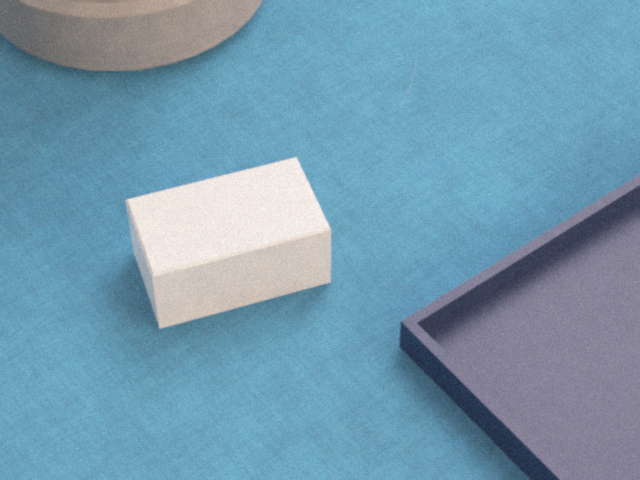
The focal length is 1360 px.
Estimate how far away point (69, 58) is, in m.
0.539
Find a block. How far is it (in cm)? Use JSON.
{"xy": [229, 241], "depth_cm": 44.8}
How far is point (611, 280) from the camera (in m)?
0.470
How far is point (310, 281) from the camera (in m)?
0.469
